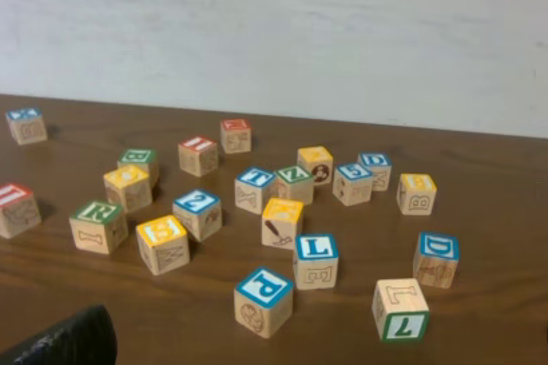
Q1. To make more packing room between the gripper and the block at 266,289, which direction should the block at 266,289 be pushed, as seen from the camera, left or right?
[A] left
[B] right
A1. A

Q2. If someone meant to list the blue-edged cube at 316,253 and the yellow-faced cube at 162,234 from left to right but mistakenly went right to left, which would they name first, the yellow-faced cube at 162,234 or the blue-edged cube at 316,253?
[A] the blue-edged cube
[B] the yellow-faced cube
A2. A

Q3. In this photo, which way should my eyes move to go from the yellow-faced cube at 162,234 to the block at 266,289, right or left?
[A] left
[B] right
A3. B

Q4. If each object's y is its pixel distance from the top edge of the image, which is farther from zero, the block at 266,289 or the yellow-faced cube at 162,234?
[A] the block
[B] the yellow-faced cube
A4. A

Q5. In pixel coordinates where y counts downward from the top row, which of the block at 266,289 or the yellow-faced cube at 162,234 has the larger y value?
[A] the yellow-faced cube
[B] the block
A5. B

